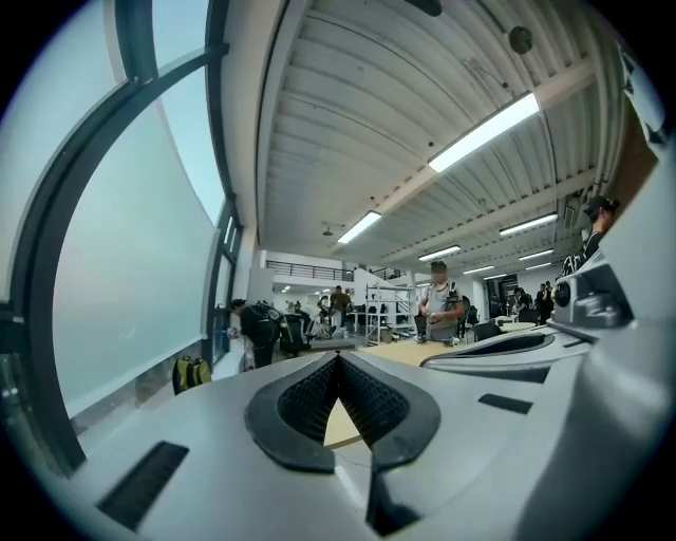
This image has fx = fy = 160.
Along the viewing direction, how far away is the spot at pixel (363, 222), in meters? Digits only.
2.35
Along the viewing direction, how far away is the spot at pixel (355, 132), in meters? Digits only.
1.28
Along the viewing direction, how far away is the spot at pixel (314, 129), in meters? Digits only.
1.26
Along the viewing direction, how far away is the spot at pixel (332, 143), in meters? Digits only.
1.42
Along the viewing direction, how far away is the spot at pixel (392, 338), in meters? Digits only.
4.31
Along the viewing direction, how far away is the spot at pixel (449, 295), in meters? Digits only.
1.67
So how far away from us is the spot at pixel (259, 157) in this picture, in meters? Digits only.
1.38
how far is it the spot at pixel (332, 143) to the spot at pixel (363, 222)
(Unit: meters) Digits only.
1.20
